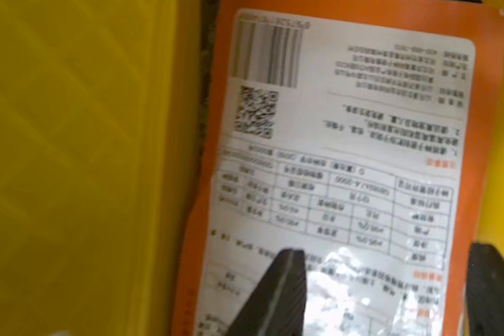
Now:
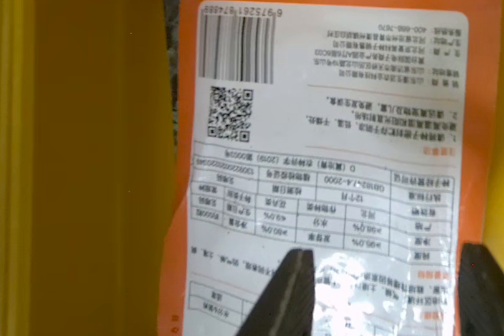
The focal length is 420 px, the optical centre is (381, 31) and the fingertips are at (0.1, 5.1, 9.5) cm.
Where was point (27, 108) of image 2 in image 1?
[165, 109]
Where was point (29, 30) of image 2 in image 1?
[171, 35]
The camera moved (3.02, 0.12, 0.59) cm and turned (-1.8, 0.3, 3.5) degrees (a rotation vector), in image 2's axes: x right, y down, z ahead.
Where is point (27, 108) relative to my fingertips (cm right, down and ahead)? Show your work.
Same point in image 1: (165, 109)
Lens distortion: small
With the camera's turn undone = (165, 109) rotated by (1.8, -0.3, -3.5) degrees = (168, 109)
Disparity in x = 168 - 27 = 141 px
Pixels from centre = 168 - 381 = -213 px
Depth = (focal length * move right - pixels from centre * move ahead) / disparity = (420 * 3.02 - (-213) * 0.59) / 141 = (1268.4 - (-125.67)) / 141 = 1394.07 / 141 = 9.9 cm
Right of the camera = (x - centre x) * depth / focal length = (27 - 381) * 9.9 / 420 = -8.3 cm
Down from the camera = (y - centre y) * depth / focal length = (108 - 31) * 9.9 / 420 = 1.8 cm
From the fingertips = (right, down, depth) - fingertips = (-8.3, 1.8, 9.9) - (0.1, 5.1, 9.5) = (-8.4, -3.3, 0.4) cm
Would closing now pinch that exact spot? no
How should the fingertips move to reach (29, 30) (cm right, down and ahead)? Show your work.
Same point in image 1: (171, 35)
Lens distortion: small
With the camera's turn undone = (171, 35) rotated by (1.8, -0.3, -3.5) degrees = (169, 35)
Disparity in x = 169 - 29 = 140 px
Pixels from centre = 169 - 381 = -212 px
Depth = (focal length * move right - pixels from centre * move ahead) / disparity = (420 * 3.02 - (-212) * 0.59) / 140 = (1268.4 - (-125.08)) / 140 = 1393.48 / 140 = 10.0 cm
Right of the camera = (x - centre x) * depth / focal length = (29 - 381) * 10.0 / 420 = -8.4 cm
Down from the camera = (y - centre y) * depth / focal length = (30 - 31) * 10.0 / 420 = 0.0 cm
From the fingertips = (right, down, depth) - fingertips = (-8.4, 0.0, 10.0) - (0.1, 5.1, 9.5) = (-8.5, -5.1, 0.5) cm
Would closing now pinch that exact spot? no
